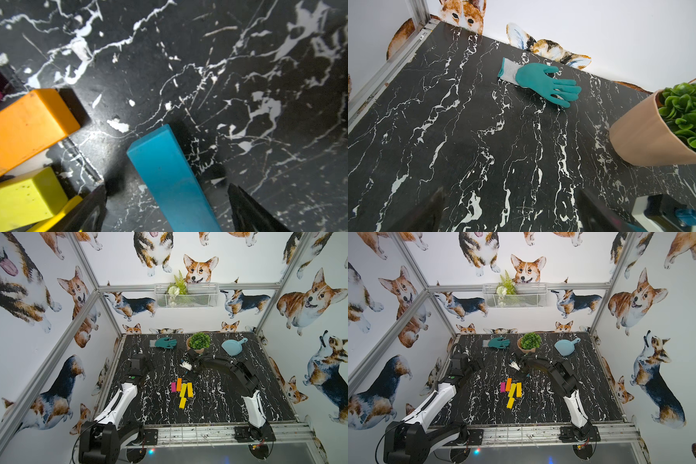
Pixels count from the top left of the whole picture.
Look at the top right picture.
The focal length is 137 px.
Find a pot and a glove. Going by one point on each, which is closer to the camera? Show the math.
Pot: at (642, 137), depth ≈ 26.3 cm
Glove: at (542, 84), depth ≈ 35.2 cm
Depths: 26.3 < 35.2
Answer: pot
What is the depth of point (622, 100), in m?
0.432
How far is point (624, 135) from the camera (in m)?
0.299
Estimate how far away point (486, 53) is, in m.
0.391
